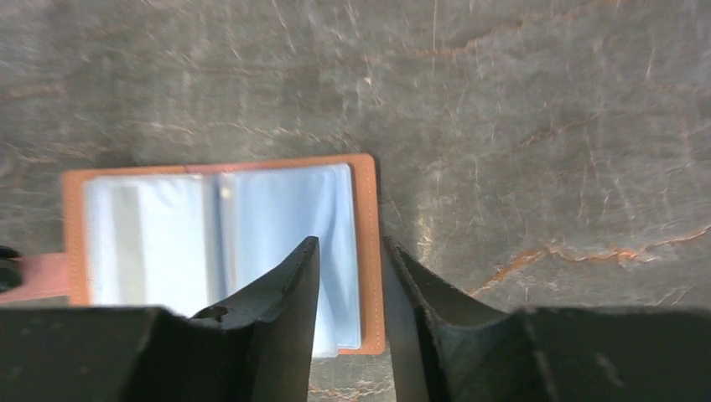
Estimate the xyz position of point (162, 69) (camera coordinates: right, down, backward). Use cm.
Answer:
(-10.5, -7.3, -19.8)

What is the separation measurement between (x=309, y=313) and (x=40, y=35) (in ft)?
0.738

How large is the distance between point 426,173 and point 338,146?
0.048 m

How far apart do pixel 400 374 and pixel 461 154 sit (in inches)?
4.86

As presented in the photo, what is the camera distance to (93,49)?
0.200 m

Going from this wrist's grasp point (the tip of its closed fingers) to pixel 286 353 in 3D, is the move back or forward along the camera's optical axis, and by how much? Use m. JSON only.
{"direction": "back", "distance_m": 0.070}

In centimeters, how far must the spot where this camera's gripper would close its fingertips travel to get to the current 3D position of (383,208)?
4.7

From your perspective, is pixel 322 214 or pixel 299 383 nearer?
pixel 299 383

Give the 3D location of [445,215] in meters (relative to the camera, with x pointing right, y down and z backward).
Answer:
(0.048, 0.007, -0.189)

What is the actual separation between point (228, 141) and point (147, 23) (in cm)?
8.0

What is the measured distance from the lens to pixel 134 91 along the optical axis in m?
0.199

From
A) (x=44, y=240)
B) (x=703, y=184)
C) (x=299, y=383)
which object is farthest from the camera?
(x=44, y=240)

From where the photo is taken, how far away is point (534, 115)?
0.185 metres

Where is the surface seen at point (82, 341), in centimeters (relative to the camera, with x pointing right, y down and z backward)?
(-2.4, 1.2, -3.2)

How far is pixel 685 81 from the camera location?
0.589ft

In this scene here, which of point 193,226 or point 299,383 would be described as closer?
point 299,383

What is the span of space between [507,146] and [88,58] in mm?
234

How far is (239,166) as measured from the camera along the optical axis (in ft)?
0.640

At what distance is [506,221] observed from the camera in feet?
0.614

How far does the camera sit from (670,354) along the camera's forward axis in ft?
0.102

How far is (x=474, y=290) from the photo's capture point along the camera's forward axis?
0.621 feet

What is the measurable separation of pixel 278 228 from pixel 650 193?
0.623 feet

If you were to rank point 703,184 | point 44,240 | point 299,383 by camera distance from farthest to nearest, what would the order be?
point 44,240, point 703,184, point 299,383

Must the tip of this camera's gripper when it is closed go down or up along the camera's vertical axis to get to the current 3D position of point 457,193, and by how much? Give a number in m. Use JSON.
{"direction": "up", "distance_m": 0.022}

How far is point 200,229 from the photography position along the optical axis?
0.183 metres

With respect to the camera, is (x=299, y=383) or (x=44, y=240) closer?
(x=299, y=383)

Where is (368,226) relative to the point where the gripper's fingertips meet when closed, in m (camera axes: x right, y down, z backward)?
(0.009, -0.005, -0.038)
